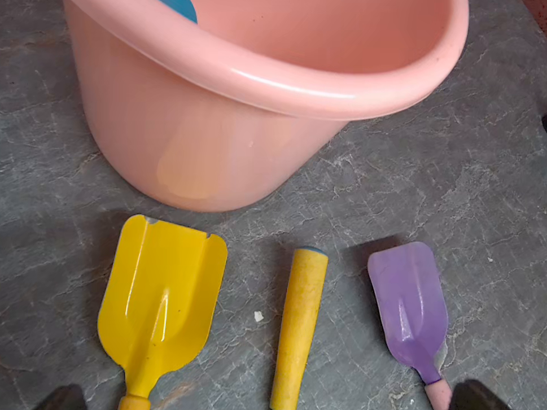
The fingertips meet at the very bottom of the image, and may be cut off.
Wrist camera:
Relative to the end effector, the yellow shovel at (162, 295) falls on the left.
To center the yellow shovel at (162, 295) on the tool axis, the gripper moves 7.0 centimeters to the left and 8.6 centimeters down.
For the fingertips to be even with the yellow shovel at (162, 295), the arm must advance 13.2 centimeters.
